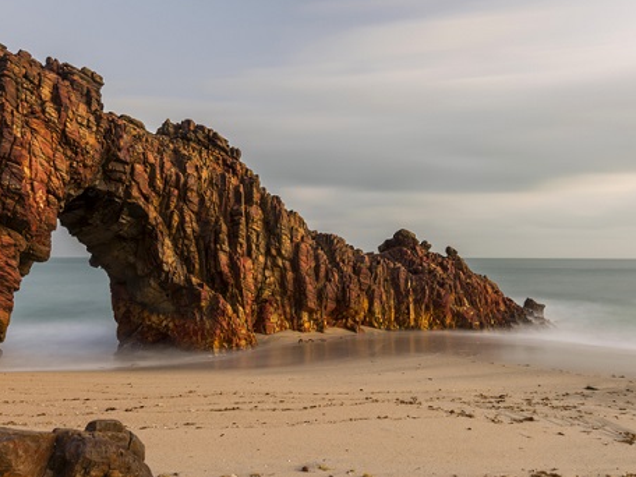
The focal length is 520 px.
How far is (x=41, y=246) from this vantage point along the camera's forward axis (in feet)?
71.4

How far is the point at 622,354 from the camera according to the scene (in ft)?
75.2

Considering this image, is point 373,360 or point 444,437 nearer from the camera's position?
point 444,437

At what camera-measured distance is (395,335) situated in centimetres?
3140

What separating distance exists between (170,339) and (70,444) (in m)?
22.1

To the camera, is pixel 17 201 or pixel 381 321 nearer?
pixel 17 201

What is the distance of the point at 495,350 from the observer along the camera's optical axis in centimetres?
2466

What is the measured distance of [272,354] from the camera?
24240 mm

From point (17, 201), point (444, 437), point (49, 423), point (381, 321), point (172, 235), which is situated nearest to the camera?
point (444, 437)

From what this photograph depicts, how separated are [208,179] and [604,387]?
21752mm

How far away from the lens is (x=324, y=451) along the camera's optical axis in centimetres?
917

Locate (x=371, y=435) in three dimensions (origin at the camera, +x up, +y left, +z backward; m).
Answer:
(-3.94, -1.09, -10.12)

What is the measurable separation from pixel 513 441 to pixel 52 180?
1981 centimetres

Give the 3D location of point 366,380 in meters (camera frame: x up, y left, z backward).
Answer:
(-4.87, -1.70, -17.55)

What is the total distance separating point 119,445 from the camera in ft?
18.5

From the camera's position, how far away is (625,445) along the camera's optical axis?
29.7 ft

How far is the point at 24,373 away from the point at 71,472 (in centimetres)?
1564

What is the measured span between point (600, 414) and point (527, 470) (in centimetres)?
514

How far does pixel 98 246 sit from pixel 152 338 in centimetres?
530

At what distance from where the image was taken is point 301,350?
2540 centimetres

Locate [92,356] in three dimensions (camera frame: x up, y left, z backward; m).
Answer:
(-5.50, 10.11, -25.42)

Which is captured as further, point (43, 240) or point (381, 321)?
point (381, 321)

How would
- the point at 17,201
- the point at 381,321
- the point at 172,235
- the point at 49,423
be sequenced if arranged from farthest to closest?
the point at 381,321
the point at 172,235
the point at 17,201
the point at 49,423
